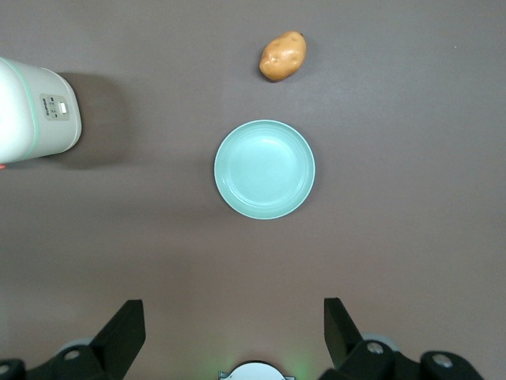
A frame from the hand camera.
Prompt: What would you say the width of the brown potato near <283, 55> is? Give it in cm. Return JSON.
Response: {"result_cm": 9.0}

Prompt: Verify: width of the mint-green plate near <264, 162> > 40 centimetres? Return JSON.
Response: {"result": false}

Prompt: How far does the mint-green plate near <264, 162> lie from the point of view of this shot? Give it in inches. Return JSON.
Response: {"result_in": 24.0}

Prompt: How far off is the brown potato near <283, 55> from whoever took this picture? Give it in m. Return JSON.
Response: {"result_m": 0.530}

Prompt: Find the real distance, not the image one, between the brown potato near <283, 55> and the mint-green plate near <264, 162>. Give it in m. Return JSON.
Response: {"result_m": 0.199}

